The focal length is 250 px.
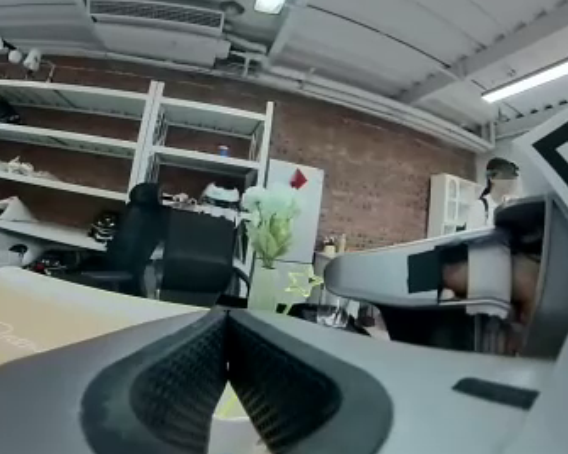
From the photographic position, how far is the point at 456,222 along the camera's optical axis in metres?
3.276

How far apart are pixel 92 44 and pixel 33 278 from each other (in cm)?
293.7

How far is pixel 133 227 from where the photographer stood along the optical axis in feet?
4.543

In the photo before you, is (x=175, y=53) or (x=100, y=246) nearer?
(x=100, y=246)

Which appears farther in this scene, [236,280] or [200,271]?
[236,280]

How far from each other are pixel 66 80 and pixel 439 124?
14.879ft

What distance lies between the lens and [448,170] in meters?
3.646

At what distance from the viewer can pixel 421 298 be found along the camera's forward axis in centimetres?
12.3

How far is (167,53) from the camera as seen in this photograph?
6.663 ft

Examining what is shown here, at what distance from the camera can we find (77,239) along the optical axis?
1.541m

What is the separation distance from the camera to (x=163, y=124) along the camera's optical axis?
87.72 inches

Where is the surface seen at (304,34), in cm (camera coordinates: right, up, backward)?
(29.1, 190.2, -217.3)

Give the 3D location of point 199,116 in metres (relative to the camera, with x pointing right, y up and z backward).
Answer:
(-0.731, 0.988, -2.041)

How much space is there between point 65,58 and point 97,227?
2166 millimetres

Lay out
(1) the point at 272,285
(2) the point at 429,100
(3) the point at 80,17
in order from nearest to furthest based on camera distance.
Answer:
(1) the point at 272,285 → (3) the point at 80,17 → (2) the point at 429,100

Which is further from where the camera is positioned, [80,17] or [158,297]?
[80,17]

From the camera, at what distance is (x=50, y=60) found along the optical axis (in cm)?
173.2

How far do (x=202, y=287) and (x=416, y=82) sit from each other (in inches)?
130.66

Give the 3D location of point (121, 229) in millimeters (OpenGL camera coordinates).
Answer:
(-1028, -43, -1427)

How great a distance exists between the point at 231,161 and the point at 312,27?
1576mm

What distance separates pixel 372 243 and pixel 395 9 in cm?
250.9

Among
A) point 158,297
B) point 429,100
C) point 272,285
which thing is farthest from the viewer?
point 429,100

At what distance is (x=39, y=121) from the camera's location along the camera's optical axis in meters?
1.766
